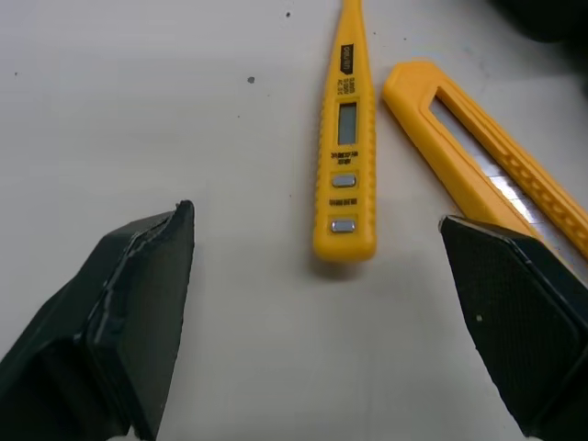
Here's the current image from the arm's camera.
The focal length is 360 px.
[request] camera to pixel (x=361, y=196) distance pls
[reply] 11.0 cm
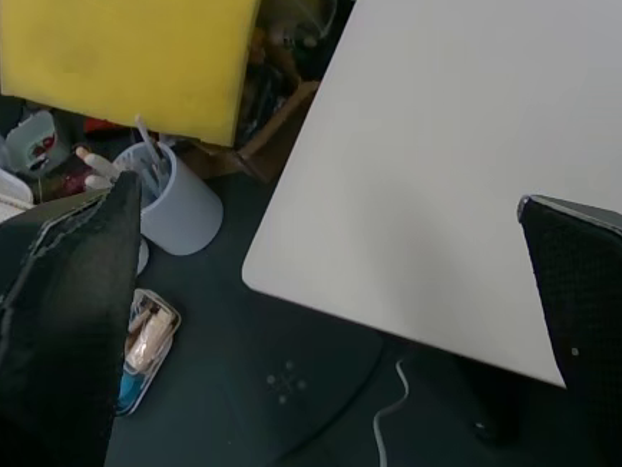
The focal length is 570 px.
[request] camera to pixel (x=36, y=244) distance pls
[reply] 6.7 cm
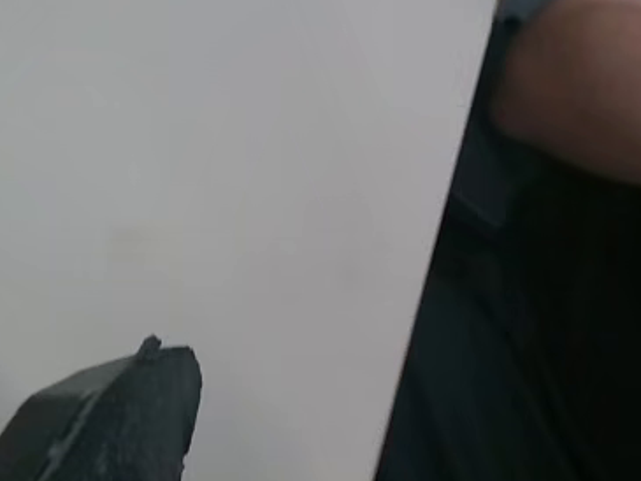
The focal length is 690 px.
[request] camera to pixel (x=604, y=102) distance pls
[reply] 41.3 cm
